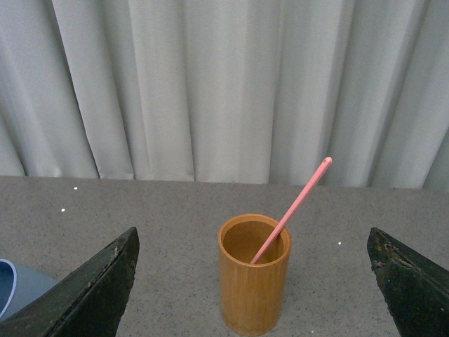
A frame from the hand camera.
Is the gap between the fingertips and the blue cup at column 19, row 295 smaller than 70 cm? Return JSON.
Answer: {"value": true}
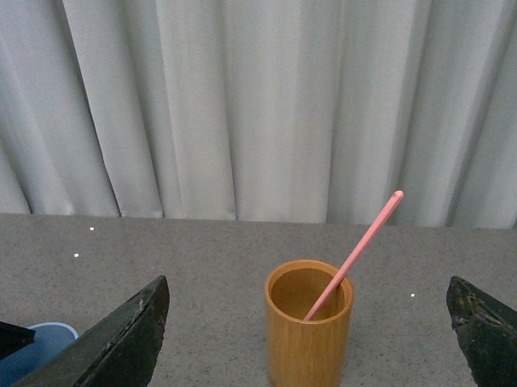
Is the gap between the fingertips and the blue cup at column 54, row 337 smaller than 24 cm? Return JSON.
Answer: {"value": false}
